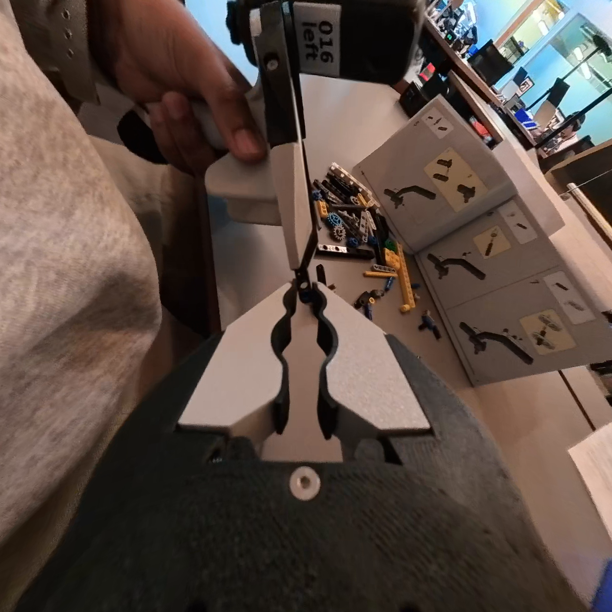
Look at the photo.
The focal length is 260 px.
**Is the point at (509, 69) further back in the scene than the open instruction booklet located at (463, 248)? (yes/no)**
Yes.

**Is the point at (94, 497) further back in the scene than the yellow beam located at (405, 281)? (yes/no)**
No.

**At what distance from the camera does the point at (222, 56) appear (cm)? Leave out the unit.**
14.5

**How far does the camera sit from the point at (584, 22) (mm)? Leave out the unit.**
4246

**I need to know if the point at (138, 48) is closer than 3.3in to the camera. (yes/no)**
No.

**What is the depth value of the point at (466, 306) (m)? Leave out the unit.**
0.309

